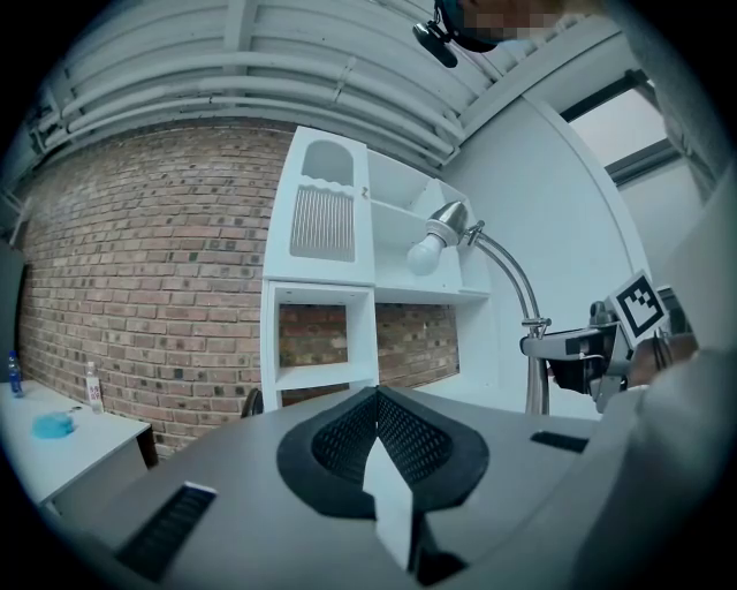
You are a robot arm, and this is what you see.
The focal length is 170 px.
**What's the depth of the point at (366,391) in this frame?
A: 5 centimeters
B: 10 centimeters**
B

**Say the depth of the point at (314,309).
A: 113 centimeters
B: 71 centimeters**
B

**As seen in the photo, which lies farther from the camera: the point at (319,363) or the point at (466,445)?
A: the point at (319,363)
B: the point at (466,445)**
A

**Straight-line distance, the point at (466,445) to the point at (314,309)?
A: 39 centimeters
B: 71 centimeters**
B

**Report the depth value at the point at (252,222).
A: 65 centimeters
B: 126 centimeters
C: 243 centimeters**
A

**What distance is there between the point at (366,391) and the point at (319,363)?
A: 141 centimeters
B: 65 centimeters**
B

**Estimate the distance from the camera to the point at (385,327).
A: 41 centimeters
B: 84 centimeters**
B

**Can you tell how far the point at (427,142) is from the camera?
A: 103 centimeters
B: 49 centimeters**
A

